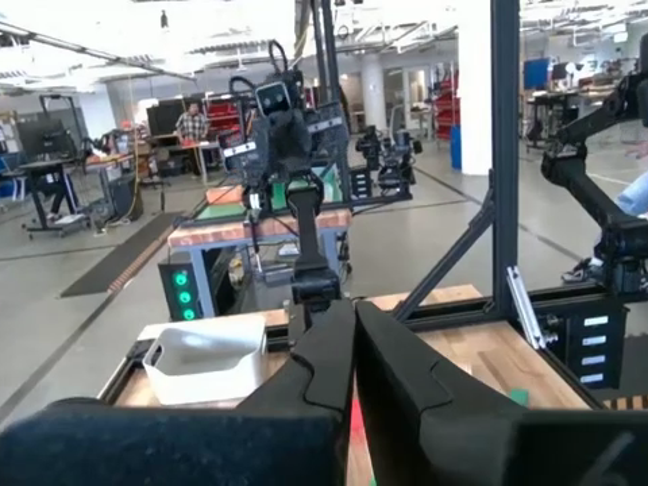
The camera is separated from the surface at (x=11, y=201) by five hundred sixty-nine centimetres.
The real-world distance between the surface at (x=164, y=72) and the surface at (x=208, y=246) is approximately four hundred eight centimetres.
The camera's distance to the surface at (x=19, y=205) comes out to five hundred ninety centimetres.
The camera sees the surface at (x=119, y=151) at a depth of five hundred seventeen centimetres.
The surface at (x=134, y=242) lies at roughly four hundred seventy-two centimetres from the camera.
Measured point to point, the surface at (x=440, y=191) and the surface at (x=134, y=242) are three hundred fifty centimetres apart.
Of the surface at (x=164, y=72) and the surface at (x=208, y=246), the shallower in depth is the surface at (x=208, y=246).
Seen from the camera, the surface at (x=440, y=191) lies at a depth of five hundred thirteen centimetres.
